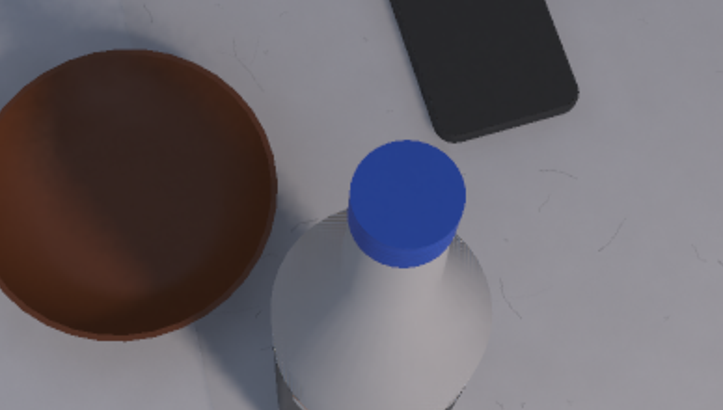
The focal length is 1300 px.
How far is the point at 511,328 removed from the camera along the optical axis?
2.100 feet

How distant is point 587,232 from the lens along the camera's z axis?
65.9cm

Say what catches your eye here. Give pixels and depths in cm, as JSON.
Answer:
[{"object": "bottle", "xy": [379, 319], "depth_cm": 39.7}]

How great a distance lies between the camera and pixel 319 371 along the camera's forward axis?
1.403 feet

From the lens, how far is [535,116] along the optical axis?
67.0 cm

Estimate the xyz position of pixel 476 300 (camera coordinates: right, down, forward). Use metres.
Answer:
(0.038, 0.032, 0.432)

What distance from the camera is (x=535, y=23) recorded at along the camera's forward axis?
687 millimetres

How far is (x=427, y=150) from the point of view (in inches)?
13.55

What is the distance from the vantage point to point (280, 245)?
0.649 metres

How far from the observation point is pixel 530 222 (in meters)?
0.659
